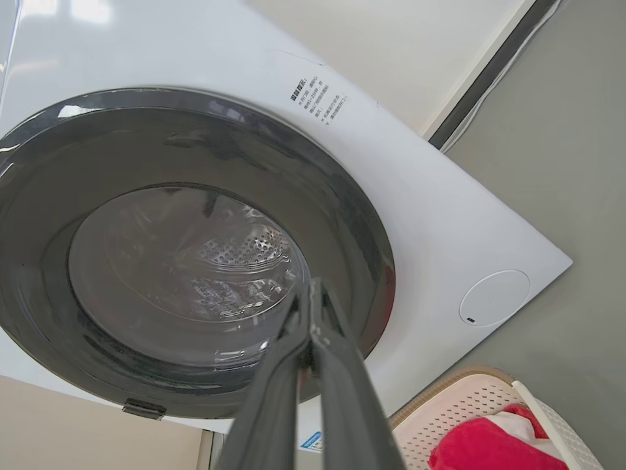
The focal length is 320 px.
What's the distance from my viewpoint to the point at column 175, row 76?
9.4 inches.

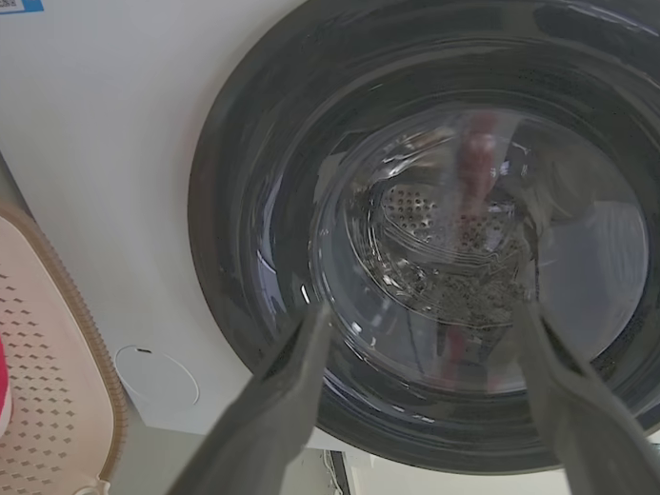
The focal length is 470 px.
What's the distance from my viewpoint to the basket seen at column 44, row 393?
17.2 inches.

